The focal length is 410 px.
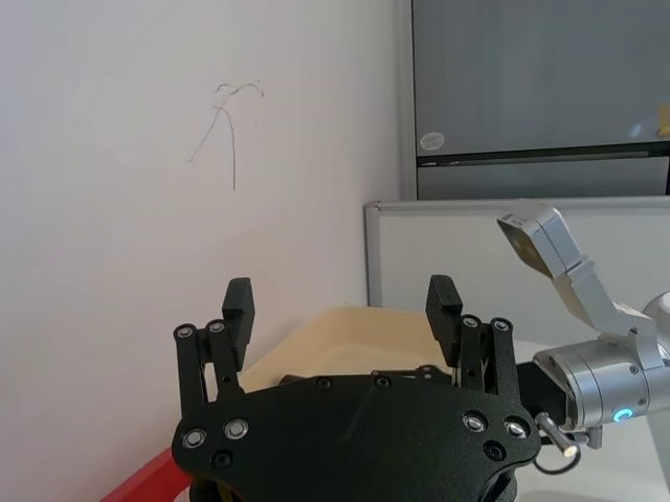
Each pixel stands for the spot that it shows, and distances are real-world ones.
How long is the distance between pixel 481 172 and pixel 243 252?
77.5 cm

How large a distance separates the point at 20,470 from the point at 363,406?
400 mm

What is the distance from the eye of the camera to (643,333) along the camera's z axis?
12.25 inches

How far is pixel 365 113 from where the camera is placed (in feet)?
3.069

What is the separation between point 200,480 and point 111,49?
0.442 m

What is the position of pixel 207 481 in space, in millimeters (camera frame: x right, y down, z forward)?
(-29, 51, 93)

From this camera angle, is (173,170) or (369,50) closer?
(173,170)

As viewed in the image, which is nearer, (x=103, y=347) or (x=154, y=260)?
(x=103, y=347)

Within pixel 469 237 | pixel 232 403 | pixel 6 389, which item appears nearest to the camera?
pixel 232 403

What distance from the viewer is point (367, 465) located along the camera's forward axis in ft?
0.304

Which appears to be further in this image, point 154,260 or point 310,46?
point 310,46

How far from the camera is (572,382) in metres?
0.306

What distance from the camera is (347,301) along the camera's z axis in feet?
2.968

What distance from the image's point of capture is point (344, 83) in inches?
33.08

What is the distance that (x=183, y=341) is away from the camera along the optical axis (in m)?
0.145

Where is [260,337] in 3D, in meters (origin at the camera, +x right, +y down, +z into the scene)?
(-0.116, 0.125, 0.636)

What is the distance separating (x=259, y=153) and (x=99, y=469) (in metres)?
0.436

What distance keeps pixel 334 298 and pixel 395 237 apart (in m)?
0.212

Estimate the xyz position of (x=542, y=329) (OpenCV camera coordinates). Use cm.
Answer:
(44.0, 15.8, 87.2)

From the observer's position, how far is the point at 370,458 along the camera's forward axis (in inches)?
3.71

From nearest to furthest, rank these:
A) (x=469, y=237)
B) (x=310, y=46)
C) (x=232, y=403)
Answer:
1. (x=232, y=403)
2. (x=310, y=46)
3. (x=469, y=237)

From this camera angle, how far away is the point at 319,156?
766mm

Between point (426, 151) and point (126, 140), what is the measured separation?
2.929ft
